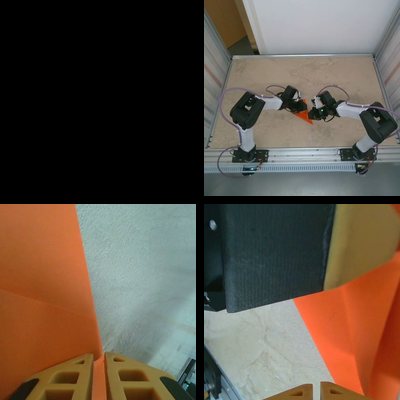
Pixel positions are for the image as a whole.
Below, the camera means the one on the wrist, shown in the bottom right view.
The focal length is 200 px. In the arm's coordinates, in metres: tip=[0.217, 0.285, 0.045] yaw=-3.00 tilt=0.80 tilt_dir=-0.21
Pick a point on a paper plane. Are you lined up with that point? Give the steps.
Paper plane: pixel (376, 338)
Spot straight below the gripper: (358, 368)
Gap right in the picture ~ 0.012 m
Gap up in the picture ~ 0.021 m
Picture right, in the arm's axes = (cos(yaw), sin(yaw)) = (cos(-3.00), sin(-3.00)) = (-0.990, -0.141)
Picture up, in the arm's axes = (-sin(yaw), cos(yaw)) = (0.141, -0.990)
Move = gap right * picture right + gap up * picture up = 0.012 * (-0.990, -0.141) + 0.021 * (0.141, -0.990) = (-0.009, -0.022) m
Goal = tip + move = (0.217, 0.285) + (-0.009, -0.022) = (0.208, 0.263) m
Length of the move = sqrt((-0.009)**2 + (-0.022)**2) = 0.024 m
Lined up (within 0.02 m)? 0.024 >= 0.02, so no
